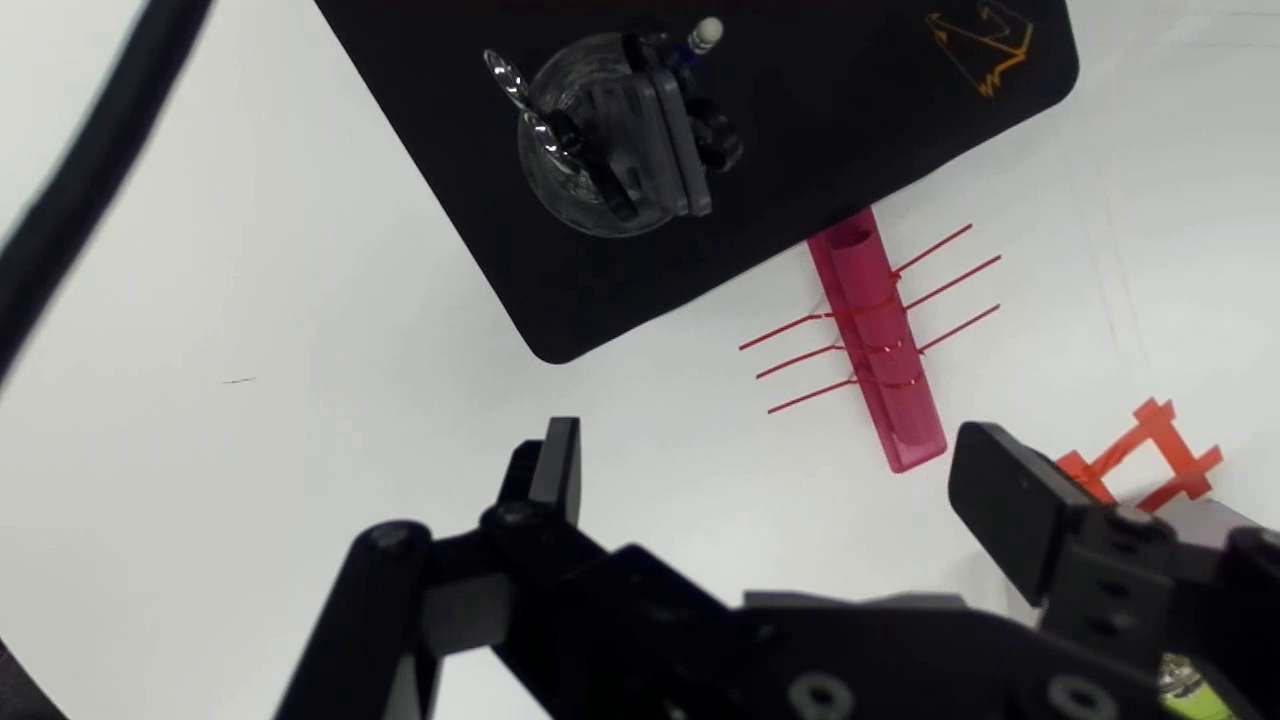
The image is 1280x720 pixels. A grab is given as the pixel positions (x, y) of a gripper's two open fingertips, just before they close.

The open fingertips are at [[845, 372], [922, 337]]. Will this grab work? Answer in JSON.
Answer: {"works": true}

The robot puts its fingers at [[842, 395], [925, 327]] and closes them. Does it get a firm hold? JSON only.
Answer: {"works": true}

